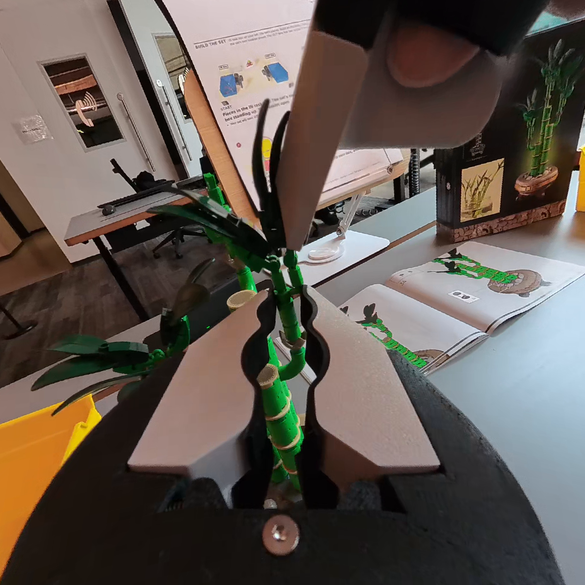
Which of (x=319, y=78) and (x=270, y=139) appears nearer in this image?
(x=319, y=78)

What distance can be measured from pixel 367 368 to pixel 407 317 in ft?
1.12

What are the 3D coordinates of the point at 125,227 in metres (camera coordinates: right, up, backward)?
(-0.796, 0.300, -1.514)

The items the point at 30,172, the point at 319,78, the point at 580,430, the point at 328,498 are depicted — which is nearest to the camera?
the point at 319,78

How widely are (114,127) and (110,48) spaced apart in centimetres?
75.4

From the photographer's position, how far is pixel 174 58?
3.83 meters

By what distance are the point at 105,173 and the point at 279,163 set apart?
4.61m

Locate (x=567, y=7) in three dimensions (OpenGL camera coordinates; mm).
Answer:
(80, 81, -98)

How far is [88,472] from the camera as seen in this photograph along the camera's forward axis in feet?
0.20

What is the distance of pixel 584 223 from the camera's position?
51.3 centimetres

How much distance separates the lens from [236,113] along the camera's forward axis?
45.9cm

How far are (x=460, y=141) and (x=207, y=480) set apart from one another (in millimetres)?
116

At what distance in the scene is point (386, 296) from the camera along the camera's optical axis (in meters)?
0.45

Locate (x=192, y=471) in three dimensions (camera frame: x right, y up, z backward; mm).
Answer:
(-20, -37, -61)

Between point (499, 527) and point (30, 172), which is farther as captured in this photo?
point (30, 172)

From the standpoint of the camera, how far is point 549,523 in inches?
7.54

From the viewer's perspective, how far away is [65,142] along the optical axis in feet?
11.98

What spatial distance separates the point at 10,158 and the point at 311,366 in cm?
473.4

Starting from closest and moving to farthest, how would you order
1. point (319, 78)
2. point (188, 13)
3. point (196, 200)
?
point (319, 78)
point (196, 200)
point (188, 13)

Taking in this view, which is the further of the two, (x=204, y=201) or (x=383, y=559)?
(x=204, y=201)

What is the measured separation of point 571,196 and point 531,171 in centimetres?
17.5

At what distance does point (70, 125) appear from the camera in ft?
11.92

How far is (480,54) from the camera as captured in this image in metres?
0.09
